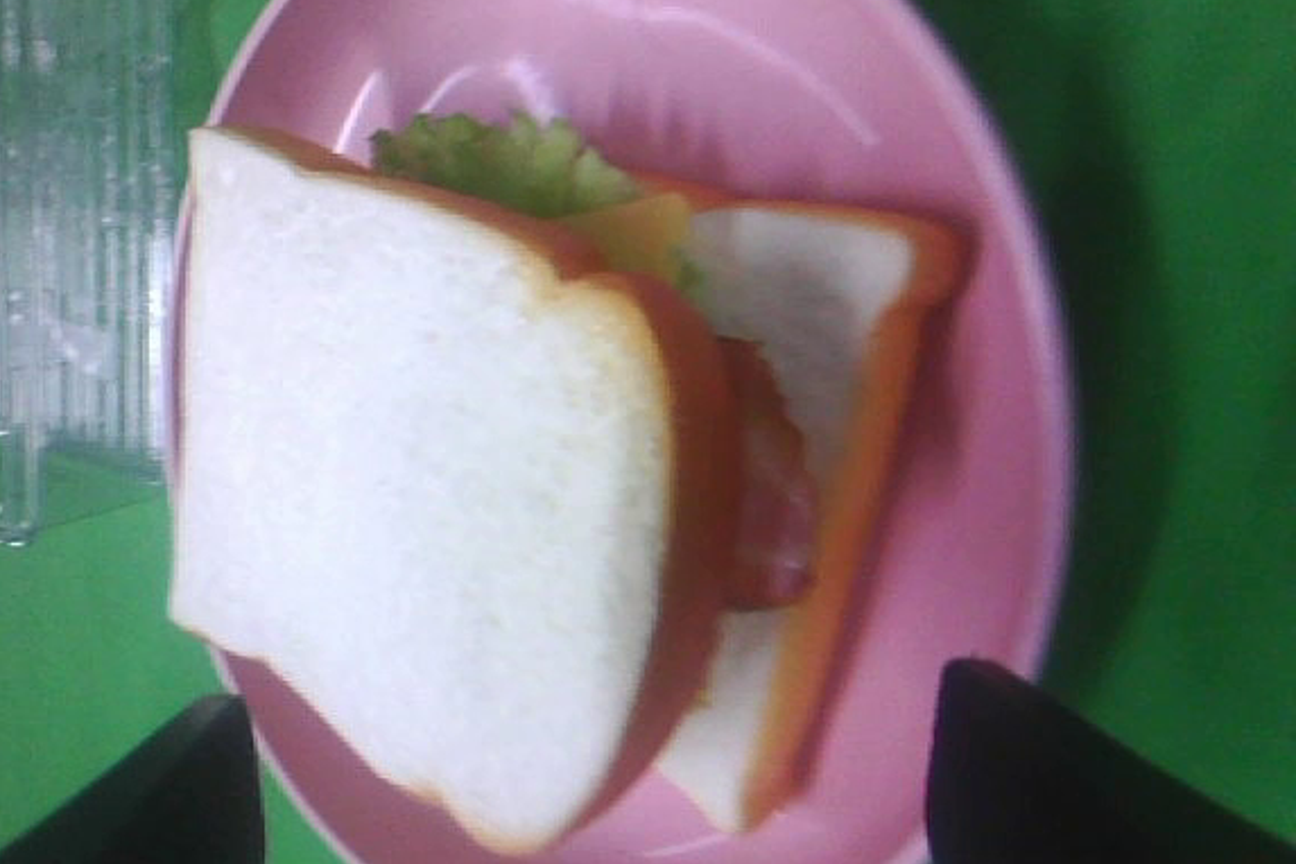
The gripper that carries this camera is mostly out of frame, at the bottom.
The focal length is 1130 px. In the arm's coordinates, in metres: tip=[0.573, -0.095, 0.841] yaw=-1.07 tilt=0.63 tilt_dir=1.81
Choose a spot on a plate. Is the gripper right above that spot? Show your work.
Plate: at (756, 78)
Going straight down, the gripper lands at: (917, 599)
Offset right in the picture ~ -0.036 m
Offset up in the picture ~ 0.088 m
Picture right, in the arm's axes = (cos(yaw), sin(yaw)) = (cos(-1.07), sin(-1.07)) = (0.480, -0.877)
Picture up, in the arm's axes = (-sin(yaw), cos(yaw)) = (0.877, 0.480)
Move = offset right * picture right + offset up * picture up = -0.036 * (0.480, -0.877) + 0.088 * (0.877, 0.480) = (0.060, 0.074) m
New position = tip + move = (0.573, -0.095) + (0.060, 0.074) = (0.633, -0.021) m
Length of the move = sqrt(0.060**2 + 0.074**2) = 0.095 m
Lined up (within 0.02 m)? 0.095 >= 0.02, so no
